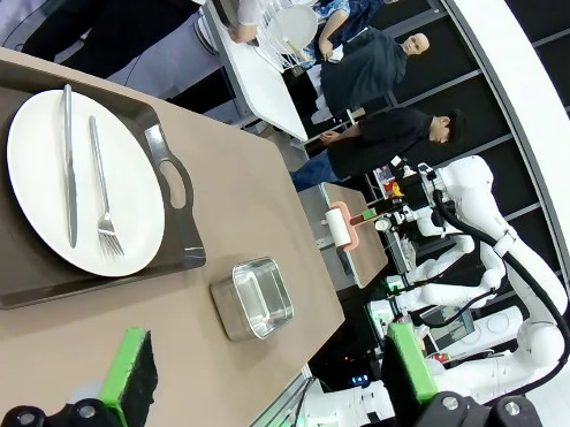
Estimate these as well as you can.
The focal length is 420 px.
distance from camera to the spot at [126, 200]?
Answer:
approx. 20.9 in
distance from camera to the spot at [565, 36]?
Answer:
approx. 133.7 in
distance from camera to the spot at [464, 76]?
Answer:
approx. 157.7 in
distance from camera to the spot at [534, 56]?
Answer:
approx. 140.8 in
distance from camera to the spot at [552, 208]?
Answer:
approx. 145.0 in
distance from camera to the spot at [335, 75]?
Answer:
approx. 112.7 in
